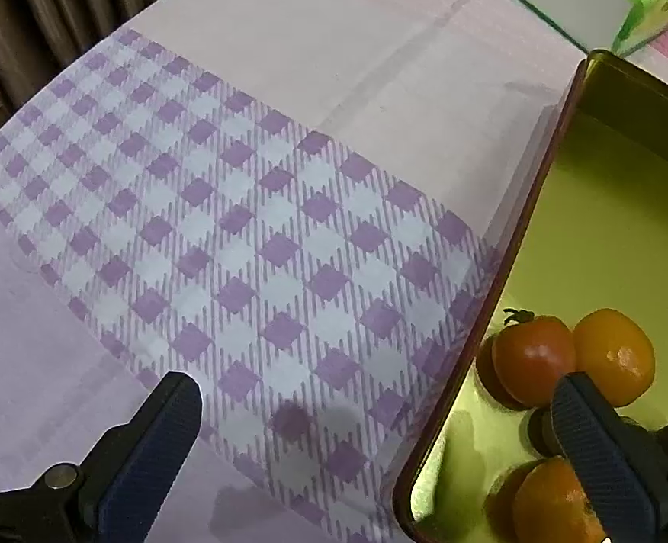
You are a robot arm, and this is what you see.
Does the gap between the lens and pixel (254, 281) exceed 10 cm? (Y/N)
Y
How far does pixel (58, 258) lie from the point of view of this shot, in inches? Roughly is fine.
8 in
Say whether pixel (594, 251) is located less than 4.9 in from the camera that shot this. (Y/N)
N
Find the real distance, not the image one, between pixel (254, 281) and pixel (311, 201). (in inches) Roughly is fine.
2 in
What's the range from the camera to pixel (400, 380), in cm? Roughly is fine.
18 cm
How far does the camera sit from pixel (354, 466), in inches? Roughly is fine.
7 in
